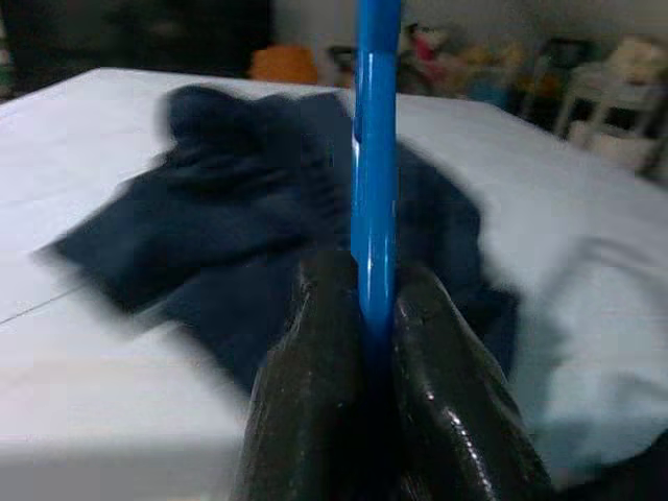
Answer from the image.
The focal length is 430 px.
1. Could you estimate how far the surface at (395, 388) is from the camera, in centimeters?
6.6 cm from the camera.
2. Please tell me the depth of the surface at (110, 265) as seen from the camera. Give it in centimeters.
Depth: 19.3 cm.
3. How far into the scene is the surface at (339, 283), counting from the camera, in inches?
About 3.0 in from the camera.
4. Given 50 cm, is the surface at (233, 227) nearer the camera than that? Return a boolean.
True
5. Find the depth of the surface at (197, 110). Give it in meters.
The depth is 0.259 m.
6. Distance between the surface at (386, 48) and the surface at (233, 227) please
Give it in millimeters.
That's roughly 137 mm.
